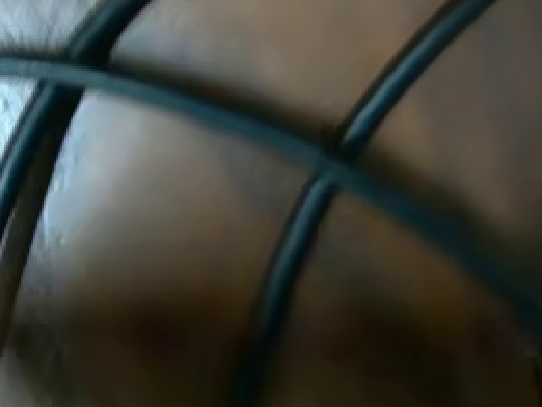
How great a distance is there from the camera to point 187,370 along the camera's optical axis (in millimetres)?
115

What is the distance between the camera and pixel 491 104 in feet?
0.353

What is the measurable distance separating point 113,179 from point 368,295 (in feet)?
0.151

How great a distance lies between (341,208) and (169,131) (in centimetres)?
3.0

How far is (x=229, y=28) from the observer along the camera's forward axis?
10.3 centimetres

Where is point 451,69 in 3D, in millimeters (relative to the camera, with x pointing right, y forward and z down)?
(27, 106, -20)

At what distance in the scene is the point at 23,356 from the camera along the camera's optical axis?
114 millimetres

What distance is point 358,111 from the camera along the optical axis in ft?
0.348

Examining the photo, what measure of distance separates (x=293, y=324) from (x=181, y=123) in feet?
0.126

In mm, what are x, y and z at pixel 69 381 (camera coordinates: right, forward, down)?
(-36, 115, 31)

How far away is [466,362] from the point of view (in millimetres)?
117

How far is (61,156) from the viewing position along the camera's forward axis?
0.107 m

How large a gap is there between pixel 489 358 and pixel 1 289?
8.2cm

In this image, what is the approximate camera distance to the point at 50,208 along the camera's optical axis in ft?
0.356

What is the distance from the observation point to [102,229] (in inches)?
4.32

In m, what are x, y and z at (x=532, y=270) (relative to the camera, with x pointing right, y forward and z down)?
(0.041, 0.114, 0.011)

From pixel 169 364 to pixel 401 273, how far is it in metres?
0.042
